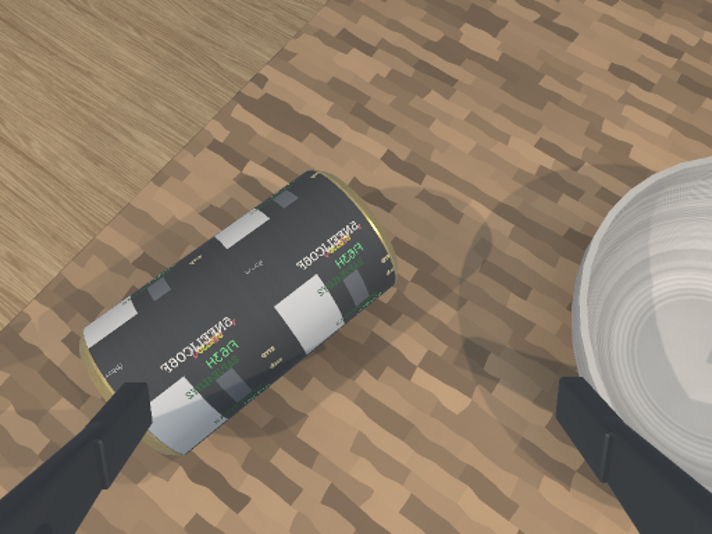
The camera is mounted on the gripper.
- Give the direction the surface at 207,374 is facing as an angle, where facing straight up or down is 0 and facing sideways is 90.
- about 40 deg
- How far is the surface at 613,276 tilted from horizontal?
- about 43 deg
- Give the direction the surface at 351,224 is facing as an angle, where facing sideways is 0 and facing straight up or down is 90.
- about 72 deg
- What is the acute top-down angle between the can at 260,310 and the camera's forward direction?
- about 48 deg
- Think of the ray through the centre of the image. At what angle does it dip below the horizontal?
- about 69 deg
